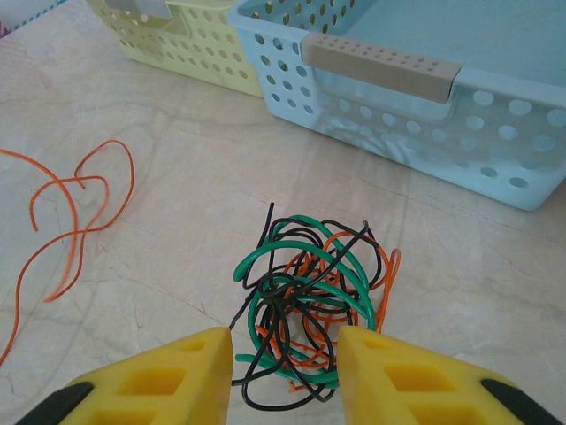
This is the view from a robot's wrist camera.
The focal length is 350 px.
Q1. Would a small pan to the left move the yellow basket at 195,44 closer to the edge of the picture?
A: yes B: no
A1. B: no

Q2. To spot the light blue basket at 492,139 near the end of an edge-to-edge sweep of the photo, should the sweep begin at the left or right edge?
A: right B: left
A2. B: left

